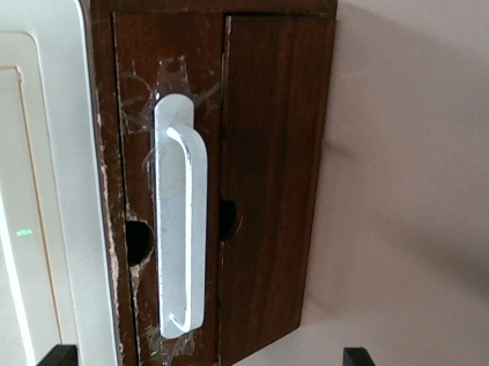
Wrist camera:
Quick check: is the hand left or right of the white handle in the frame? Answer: right
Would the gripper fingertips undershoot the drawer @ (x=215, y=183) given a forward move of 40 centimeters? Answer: no
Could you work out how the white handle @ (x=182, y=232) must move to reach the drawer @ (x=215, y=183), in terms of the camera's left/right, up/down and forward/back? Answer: right 2.4 centimeters; up 3.8 centimeters; forward 2.2 centimeters
